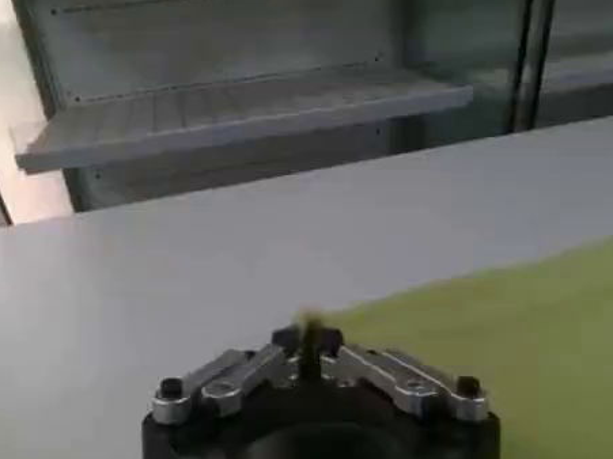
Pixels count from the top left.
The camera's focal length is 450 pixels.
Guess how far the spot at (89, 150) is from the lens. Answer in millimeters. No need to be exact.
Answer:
741
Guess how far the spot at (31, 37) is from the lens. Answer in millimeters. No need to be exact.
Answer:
966
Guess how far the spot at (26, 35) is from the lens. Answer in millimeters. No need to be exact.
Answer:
947
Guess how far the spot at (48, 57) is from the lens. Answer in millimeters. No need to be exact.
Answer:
1003
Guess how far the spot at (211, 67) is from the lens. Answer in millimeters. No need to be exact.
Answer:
1122
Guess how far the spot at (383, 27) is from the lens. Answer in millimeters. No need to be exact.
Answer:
1217
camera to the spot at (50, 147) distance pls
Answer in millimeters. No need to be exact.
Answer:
746
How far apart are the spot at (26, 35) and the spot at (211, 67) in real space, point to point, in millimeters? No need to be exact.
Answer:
420
